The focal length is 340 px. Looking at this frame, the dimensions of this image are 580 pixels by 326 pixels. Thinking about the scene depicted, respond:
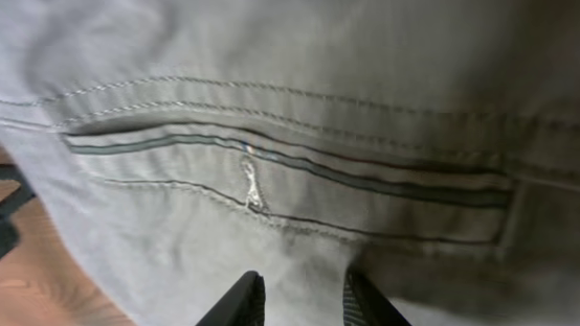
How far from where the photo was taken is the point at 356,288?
0.083m

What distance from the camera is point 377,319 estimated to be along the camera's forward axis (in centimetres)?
6.5

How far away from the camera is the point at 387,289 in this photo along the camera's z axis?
102 mm

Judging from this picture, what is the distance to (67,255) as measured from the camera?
0.298 metres

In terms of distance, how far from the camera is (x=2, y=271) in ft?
1.431

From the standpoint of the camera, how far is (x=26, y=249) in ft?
1.117

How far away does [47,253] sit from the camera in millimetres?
318

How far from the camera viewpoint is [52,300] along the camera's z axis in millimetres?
408

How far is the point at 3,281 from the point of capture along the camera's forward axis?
1.534 feet
